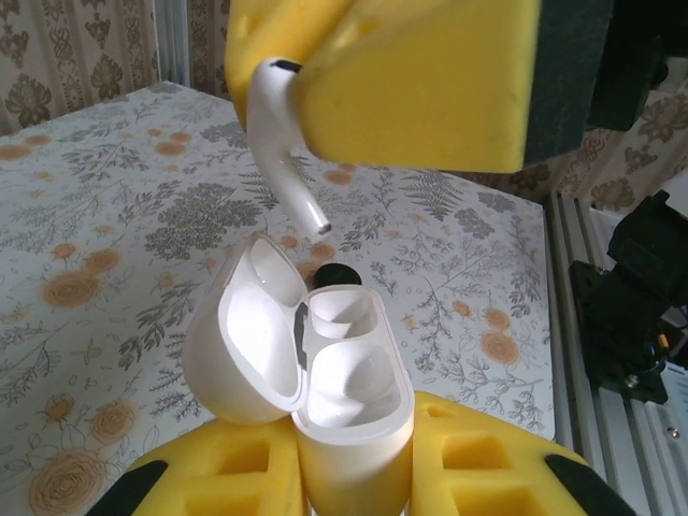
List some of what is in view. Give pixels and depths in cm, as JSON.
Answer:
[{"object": "aluminium rail", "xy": [565, 316], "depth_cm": 46.9}, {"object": "white earbud", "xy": [282, 140], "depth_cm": 7.2}, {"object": "white charging case", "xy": [355, 414], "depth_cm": 7.1}, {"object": "floral tabletop", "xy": [97, 247], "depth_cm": 41.1}, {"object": "lid", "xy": [242, 344], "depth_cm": 6.5}]

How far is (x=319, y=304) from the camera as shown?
0.103 m

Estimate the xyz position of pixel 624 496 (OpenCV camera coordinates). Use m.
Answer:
(0.211, 0.181, 0.316)

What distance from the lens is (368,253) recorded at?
1.600 ft

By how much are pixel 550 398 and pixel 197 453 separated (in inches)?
15.11

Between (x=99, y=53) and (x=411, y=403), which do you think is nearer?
(x=411, y=403)

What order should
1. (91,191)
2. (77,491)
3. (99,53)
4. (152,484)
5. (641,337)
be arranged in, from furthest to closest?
(99,53), (91,191), (641,337), (77,491), (152,484)

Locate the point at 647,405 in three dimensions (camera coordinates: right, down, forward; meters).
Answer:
(0.282, 0.138, 0.390)

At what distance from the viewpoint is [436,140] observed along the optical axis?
0.069m

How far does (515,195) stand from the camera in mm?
739

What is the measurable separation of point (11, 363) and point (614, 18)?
39.6 cm

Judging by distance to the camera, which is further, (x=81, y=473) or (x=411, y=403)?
(x=81, y=473)

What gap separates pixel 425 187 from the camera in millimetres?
639

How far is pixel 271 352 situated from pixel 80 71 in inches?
29.18

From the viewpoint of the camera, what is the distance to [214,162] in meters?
0.578

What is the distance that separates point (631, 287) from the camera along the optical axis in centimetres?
41.8

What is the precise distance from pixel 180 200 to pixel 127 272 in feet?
0.433

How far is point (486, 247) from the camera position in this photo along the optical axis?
543 mm
